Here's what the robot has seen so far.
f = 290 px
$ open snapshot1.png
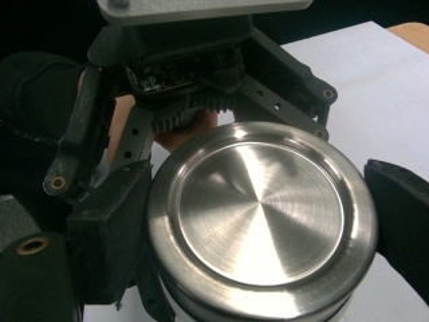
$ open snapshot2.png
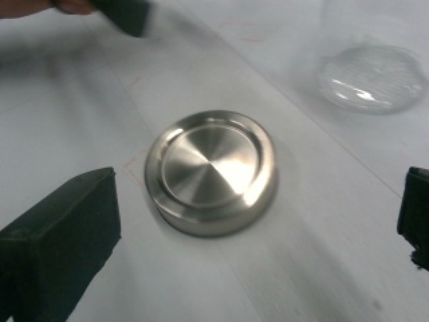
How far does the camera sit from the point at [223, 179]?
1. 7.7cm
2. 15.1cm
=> 2.
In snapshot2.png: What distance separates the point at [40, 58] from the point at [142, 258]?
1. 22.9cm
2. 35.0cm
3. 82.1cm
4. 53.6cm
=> 1.
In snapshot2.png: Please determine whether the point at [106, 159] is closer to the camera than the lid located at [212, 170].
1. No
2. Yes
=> 1.
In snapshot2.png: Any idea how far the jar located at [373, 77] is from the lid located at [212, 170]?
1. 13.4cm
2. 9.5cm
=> 1.
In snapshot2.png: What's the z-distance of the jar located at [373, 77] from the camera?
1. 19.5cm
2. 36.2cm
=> 1.
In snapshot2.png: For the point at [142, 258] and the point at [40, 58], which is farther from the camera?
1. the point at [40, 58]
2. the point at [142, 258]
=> 1.
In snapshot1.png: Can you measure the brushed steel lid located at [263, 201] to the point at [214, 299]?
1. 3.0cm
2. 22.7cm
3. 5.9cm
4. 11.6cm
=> 1.
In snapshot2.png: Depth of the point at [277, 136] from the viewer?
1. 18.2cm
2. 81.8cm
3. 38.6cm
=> 1.
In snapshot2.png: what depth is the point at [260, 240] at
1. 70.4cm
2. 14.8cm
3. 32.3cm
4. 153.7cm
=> 2.
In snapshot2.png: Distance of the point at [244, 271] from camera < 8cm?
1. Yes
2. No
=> 2.
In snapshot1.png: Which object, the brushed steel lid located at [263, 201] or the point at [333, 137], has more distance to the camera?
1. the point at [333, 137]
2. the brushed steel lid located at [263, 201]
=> 1.
